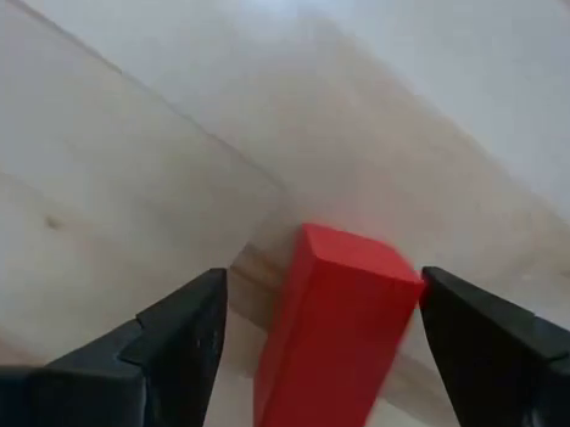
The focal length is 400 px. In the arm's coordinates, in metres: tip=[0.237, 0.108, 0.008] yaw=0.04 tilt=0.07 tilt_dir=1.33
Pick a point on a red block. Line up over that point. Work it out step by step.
Red block: at (333, 320)
Where the gripper would land: (324, 287)
Offset right in the picture ≈ 0.001 m
Offset up in the picture ≈ -0.004 m
Picture right, in the arm's axes = (cos(yaw), sin(yaw)) = (cos(0.04), sin(0.04)) = (0.999, 0.040)
Picture up, in the arm's axes = (-sin(yaw), cos(yaw)) = (-0.040, 0.999)
Move = offset right × picture right + offset up × picture up = 0.001 × (0.999, 0.040) + (-0.004) × (-0.040, 0.999) = (0.001, -0.004) m
New position = tip + move = (0.237, 0.108) + (0.001, -0.004) = (0.238, 0.104) m
Distance to move = √(0.001² + (-0.004)²) = 0.004 m
Already lined up (within 0.02 m)? 0.004 < 0.02, so yes
